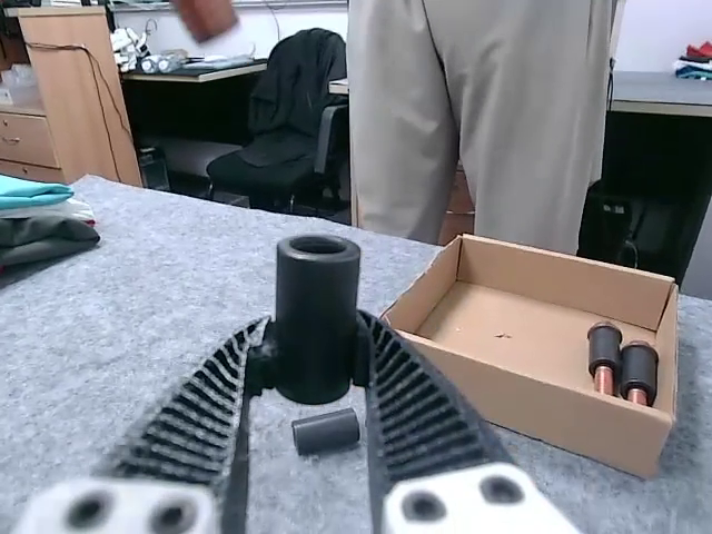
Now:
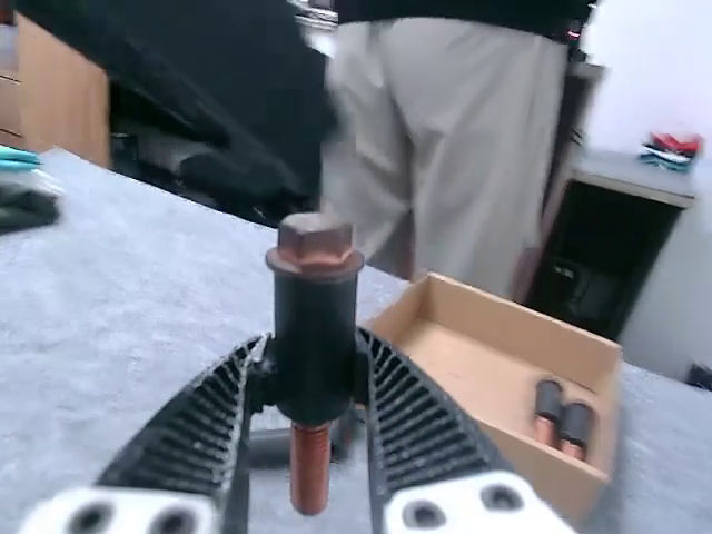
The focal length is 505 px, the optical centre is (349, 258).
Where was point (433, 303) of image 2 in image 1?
[470, 265]
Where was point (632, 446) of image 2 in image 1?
[704, 383]
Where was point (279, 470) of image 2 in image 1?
[337, 452]
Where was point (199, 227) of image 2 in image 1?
[231, 227]
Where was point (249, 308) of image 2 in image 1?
hidden
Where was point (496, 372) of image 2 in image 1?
[546, 325]
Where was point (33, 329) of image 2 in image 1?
[90, 350]
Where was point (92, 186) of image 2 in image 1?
[126, 205]
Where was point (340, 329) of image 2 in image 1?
moved
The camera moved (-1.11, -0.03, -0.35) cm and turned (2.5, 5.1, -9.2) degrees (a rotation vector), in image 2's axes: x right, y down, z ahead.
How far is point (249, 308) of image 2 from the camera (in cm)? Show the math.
Match in image 1: hidden, so can't triangulate
Estimated depth ~ 38.7 cm
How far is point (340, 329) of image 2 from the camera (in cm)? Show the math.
Match in image 1: it moved, so can't triangulate
Estimated depth ~ 11.2 cm
